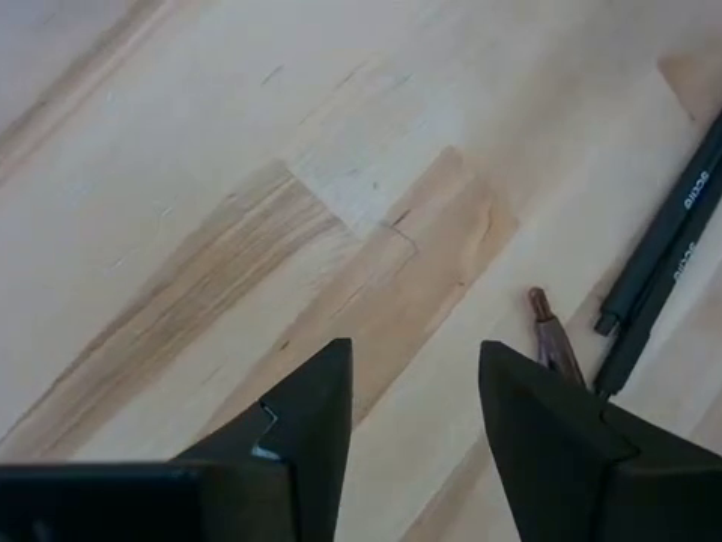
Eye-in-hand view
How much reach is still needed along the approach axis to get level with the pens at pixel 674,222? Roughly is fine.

The pens at pixel 674,222 is 11 cm ahead.

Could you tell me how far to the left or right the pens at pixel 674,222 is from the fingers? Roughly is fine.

Just about 12 cm right.

